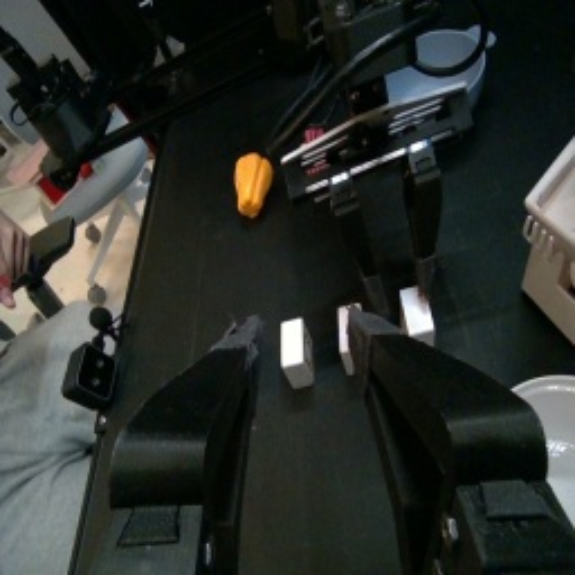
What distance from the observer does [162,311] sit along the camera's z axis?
437mm

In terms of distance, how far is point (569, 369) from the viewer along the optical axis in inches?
10.10

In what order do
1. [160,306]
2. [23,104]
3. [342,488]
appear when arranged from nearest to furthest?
1. [342,488]
2. [160,306]
3. [23,104]

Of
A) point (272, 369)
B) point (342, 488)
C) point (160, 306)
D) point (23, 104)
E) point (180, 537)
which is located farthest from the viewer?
point (23, 104)

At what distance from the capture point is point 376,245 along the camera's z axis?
0.372m

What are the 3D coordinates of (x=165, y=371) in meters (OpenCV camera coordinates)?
(-0.134, 0.069, 0.388)

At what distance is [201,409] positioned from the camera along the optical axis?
0.082 meters

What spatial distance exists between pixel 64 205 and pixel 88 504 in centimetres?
94.0

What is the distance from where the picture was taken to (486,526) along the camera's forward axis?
2.59 inches

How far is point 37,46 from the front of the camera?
697 millimetres

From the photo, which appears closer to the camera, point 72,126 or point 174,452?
point 174,452

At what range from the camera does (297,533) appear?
0.877 ft

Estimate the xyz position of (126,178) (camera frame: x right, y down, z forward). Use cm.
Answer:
(-51.7, -26.5, 113.2)

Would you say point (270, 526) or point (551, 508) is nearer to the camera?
point (551, 508)

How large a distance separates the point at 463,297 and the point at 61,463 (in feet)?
1.707

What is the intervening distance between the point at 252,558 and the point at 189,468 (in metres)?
0.238

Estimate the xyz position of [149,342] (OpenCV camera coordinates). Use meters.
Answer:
(-0.163, 0.048, 0.418)

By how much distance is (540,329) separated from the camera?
277 mm

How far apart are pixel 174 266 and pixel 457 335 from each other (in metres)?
0.346

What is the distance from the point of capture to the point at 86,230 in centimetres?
134.4

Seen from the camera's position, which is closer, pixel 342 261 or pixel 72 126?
pixel 342 261

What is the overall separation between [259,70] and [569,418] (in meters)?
0.605

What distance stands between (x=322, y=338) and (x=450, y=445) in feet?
0.887
